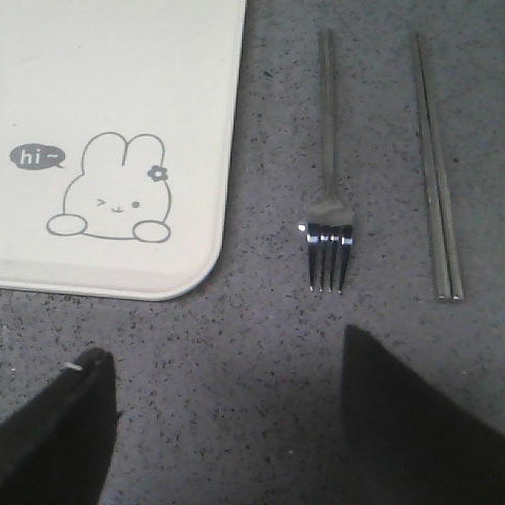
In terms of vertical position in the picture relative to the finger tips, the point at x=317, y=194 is further up.
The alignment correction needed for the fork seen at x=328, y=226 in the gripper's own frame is 5.4 cm right and 2.1 cm down.
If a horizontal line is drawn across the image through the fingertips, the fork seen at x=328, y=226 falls above it.
